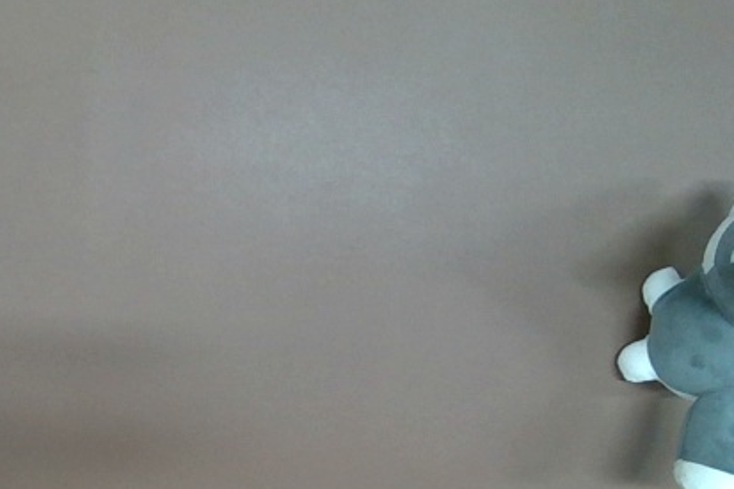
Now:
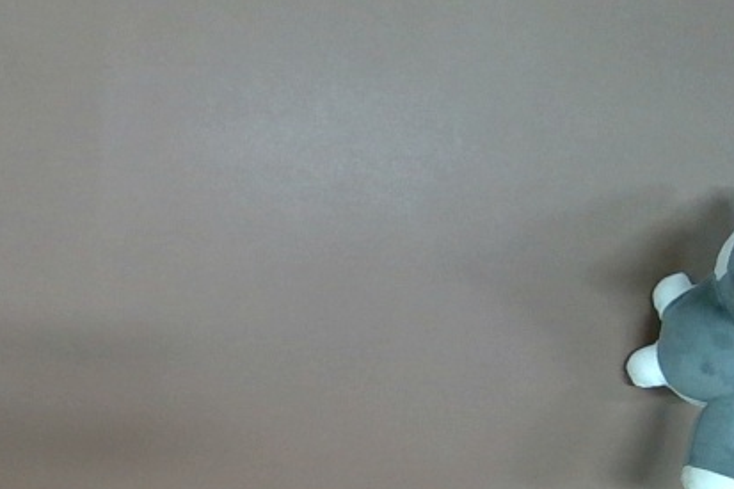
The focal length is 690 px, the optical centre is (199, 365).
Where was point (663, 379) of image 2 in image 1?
[654, 373]
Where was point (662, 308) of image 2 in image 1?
[651, 302]
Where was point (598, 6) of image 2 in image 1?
[581, 2]
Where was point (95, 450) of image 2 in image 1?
[88, 454]
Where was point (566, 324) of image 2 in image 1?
[556, 320]
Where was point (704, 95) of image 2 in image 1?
[689, 89]
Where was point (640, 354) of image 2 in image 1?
[631, 349]
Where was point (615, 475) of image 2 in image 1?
[609, 471]
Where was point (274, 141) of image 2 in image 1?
[261, 142]
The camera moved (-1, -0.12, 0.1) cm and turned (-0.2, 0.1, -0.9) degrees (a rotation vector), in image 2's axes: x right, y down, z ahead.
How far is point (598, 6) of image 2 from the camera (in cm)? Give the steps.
Same point in image 1: (581, 2)
Lens distortion: small
Corrected for the turn = (581, 2) rotated by (0.2, -0.1, 0.9) degrees = (586, 5)
Parallax in x = 586 − 598 = -12 px
Pixels from centre = 586 − 199 = 387 px
Depth = (focal length × move right − pixels from centre × move ahead) / parallax = (690 × (-1) − 387 × 0.1) / (-12) = (-690 − 38.7) / (-12) = -728.7 / (-12) = 60.7 cm
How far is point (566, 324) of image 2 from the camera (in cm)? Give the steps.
Same point in image 1: (556, 320)
Lens distortion: small
Corrected for the turn = (556, 320) rotated by (0.2, -0.1, 0.9) degrees = (555, 323)
Parallax in x = 555 − 566 = -11 px
Pixels from centre = 555 − 199 = 356 px
Depth = (focal length × move right − pixels from centre × move ahead) / parallax = (690 × (-1) − 356 × 0.1) / (-11) = (-690 − 35.6) / (-11) = -725.6 / (-11) = 66.0 cm
